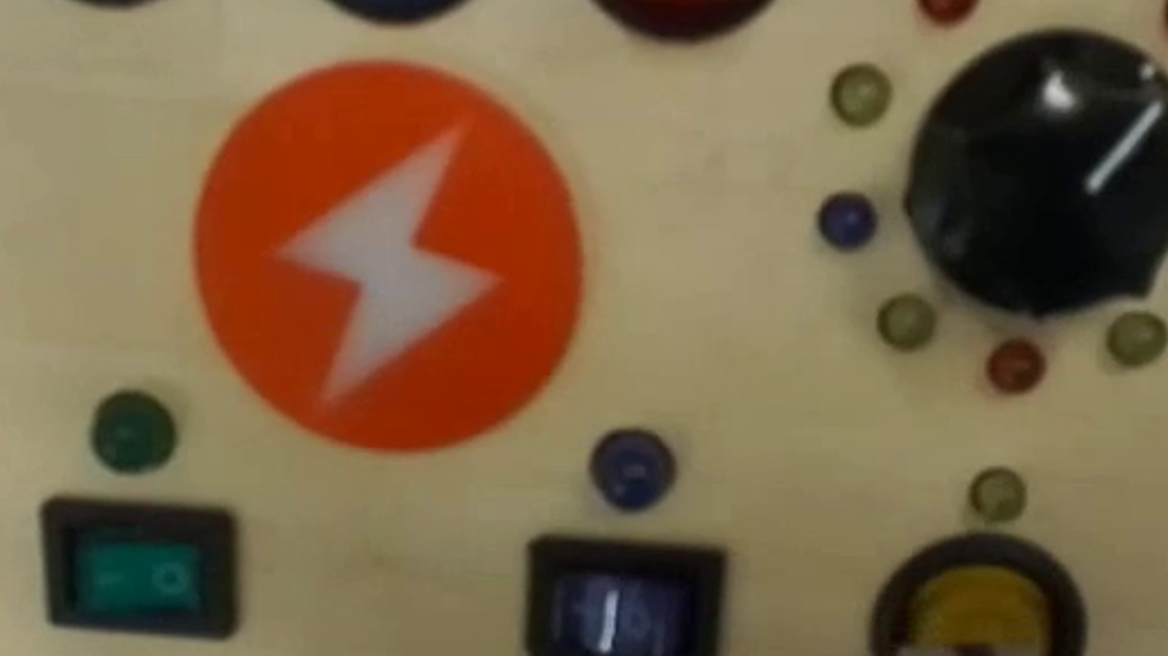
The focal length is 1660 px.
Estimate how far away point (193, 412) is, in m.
0.173
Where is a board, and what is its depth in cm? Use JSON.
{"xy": [5, 304], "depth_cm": 17.1}
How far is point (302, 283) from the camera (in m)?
0.166
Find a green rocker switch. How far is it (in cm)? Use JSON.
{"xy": [139, 575], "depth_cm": 18.0}
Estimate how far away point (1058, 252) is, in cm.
15.1
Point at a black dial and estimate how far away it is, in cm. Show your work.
Pixel: (1055, 170)
Edge pixels: (980, 302), (1130, 46)
Apparent size = sqrt((1130 - 980)**2 + (302 - 46)**2) = 297 px
Actual size ~ 2.5 cm
Depth = focal length * actual size / apparent size = 1660 * 2.5 / 297 = 14.0 cm
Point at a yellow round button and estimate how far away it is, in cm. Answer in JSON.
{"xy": [981, 609], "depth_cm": 16.8}
